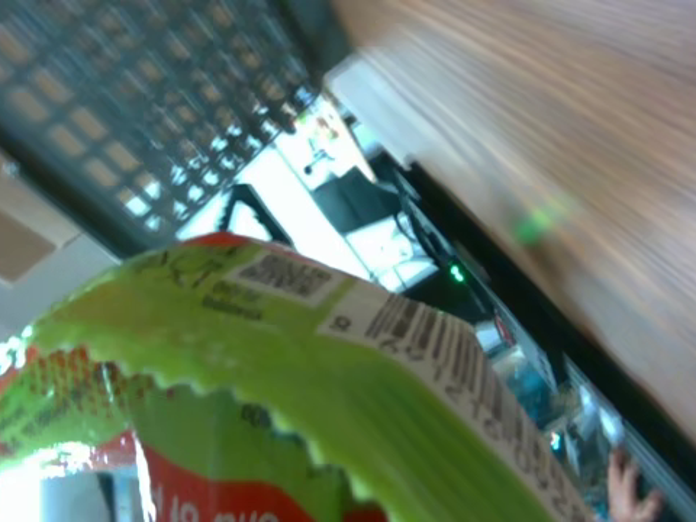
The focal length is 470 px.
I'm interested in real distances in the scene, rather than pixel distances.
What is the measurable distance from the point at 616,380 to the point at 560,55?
22.6 cm

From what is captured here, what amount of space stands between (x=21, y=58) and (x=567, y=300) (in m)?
0.406

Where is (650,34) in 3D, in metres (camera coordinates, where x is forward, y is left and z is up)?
(0.115, -0.069, 0.052)

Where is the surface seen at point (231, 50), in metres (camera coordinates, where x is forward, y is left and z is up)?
(0.371, 0.095, 0.171)

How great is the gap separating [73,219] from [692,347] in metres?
0.411

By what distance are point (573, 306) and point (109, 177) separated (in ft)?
1.182

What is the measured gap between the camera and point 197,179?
41.4 centimetres

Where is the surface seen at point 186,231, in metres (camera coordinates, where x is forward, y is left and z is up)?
(0.435, 0.154, 0.028)

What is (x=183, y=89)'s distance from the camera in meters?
0.370

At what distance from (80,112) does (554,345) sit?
1.265ft

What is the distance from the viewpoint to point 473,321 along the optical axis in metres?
0.382

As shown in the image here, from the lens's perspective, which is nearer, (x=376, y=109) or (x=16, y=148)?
(x=16, y=148)

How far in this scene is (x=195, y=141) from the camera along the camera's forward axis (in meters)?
0.395

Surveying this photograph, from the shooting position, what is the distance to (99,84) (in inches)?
13.43

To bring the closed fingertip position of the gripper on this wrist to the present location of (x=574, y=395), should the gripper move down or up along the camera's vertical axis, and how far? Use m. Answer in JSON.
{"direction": "down", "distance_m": 0.055}

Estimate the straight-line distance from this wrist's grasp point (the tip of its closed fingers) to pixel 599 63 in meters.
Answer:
0.127

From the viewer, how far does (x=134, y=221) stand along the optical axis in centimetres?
40.5

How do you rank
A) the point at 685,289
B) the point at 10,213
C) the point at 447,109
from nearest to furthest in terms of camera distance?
the point at 685,289
the point at 447,109
the point at 10,213

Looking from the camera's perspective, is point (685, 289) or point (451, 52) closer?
point (685, 289)

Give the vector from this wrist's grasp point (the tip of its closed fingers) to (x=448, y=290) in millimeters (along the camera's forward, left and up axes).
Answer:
(290, -89, 11)

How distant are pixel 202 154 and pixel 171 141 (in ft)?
0.094

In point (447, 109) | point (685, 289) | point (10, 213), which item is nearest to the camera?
point (685, 289)

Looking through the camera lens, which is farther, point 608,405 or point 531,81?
point 608,405

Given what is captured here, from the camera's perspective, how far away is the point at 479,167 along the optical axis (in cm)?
29.5

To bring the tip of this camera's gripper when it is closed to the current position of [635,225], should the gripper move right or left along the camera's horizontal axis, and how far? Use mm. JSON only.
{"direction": "right", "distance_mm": 110}

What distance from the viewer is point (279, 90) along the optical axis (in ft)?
1.329

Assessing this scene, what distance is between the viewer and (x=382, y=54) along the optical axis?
326mm
